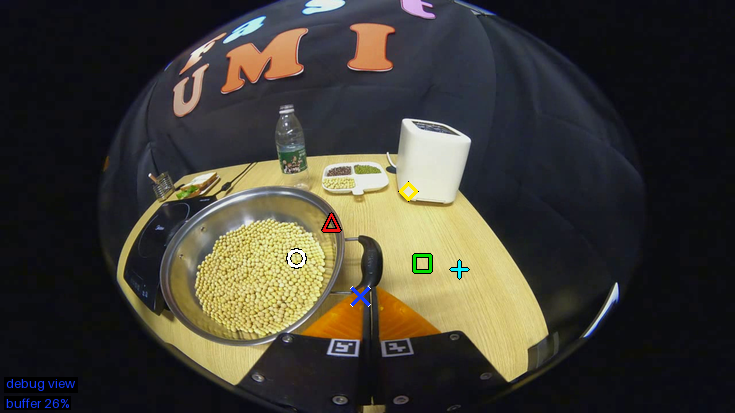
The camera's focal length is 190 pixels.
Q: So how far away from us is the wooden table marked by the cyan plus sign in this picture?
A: about 22.7 cm
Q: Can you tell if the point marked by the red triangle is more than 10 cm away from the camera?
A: yes
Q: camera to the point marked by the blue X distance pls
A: about 12.1 cm
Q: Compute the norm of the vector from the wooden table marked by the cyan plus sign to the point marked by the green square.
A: about 5.8 cm
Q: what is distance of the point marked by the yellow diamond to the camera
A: about 35.0 cm
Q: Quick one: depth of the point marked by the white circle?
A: about 22.7 cm
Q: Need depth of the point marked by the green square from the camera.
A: about 24.2 cm
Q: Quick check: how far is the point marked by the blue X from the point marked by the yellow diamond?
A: about 27.0 cm
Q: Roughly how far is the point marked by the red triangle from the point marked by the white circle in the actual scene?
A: about 8.0 cm
